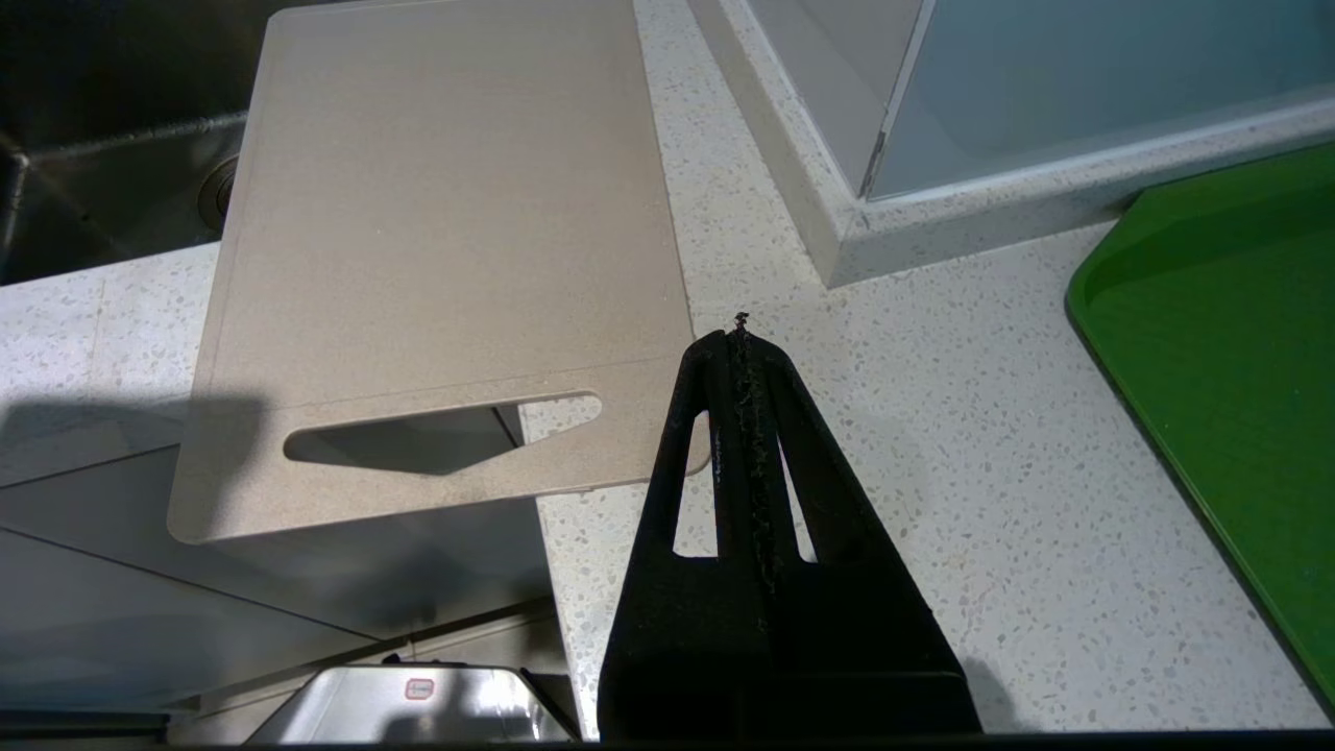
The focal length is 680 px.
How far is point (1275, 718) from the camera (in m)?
0.255
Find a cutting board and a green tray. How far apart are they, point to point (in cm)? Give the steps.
Cutting board: pixel (438, 241), depth ≈ 36.8 cm
Green tray: pixel (1231, 343), depth ≈ 33.4 cm
Gap across the image ≈ 41.2 cm
Depth gap = 36.8 - 33.4 = 3.4 cm
Total distance = √(gap across the image² + depth gap²) = √(41.2² + 3.4²) = 41.3 cm
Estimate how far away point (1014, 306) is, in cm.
34.7
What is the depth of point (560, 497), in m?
0.310
